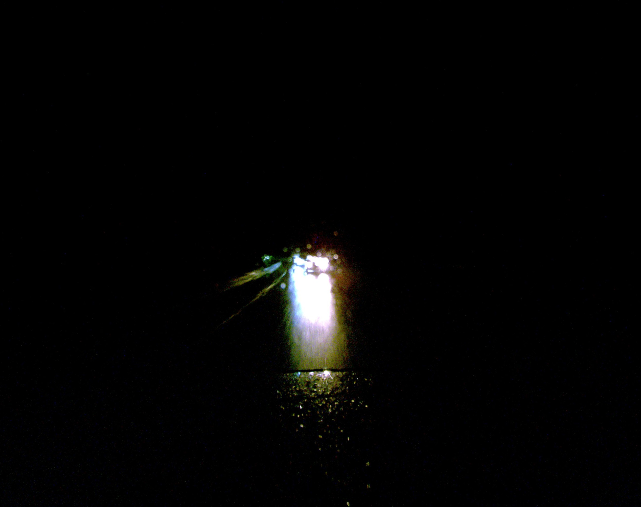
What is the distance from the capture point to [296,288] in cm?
1097

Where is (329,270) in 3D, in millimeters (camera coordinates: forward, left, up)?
(20876, -717, -1371)

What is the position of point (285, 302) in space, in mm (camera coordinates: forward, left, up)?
(7918, 1278, -1641)

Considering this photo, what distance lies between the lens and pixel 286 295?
9.26m

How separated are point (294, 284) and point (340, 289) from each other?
293 centimetres

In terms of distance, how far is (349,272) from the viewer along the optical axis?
18135mm

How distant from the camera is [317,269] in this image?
62.5ft

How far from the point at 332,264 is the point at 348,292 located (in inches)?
797

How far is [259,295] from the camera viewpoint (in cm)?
929

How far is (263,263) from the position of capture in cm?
2684

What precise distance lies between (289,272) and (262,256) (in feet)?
26.5

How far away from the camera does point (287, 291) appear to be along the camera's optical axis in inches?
405

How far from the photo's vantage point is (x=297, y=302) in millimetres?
7895

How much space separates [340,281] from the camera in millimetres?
13221

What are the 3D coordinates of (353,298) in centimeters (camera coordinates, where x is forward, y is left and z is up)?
(834, -116, -157)

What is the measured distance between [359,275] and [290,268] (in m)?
12.5
